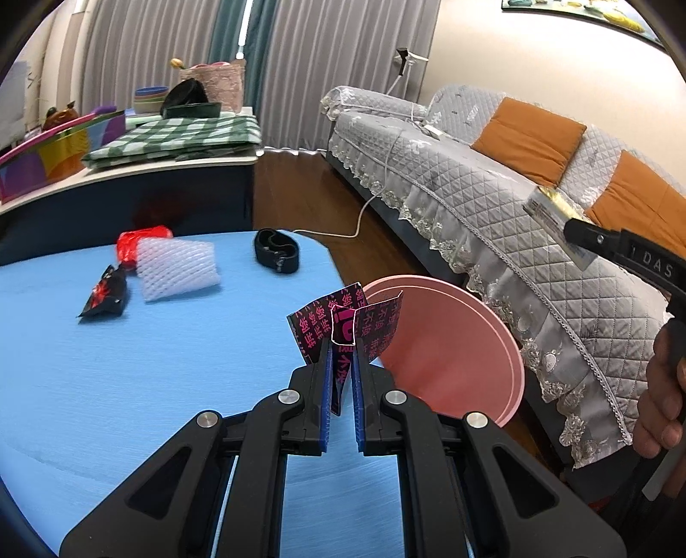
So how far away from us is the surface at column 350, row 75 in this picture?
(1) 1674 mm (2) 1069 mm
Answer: (1)
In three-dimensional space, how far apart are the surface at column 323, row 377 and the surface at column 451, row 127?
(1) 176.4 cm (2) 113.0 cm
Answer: (1)
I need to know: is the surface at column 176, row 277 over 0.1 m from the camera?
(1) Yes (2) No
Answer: (1)
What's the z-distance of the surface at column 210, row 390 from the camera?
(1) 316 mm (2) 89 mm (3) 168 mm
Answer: (3)
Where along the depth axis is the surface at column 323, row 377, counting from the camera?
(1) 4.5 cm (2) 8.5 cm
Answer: (2)
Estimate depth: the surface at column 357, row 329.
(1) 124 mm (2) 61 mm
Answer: (1)
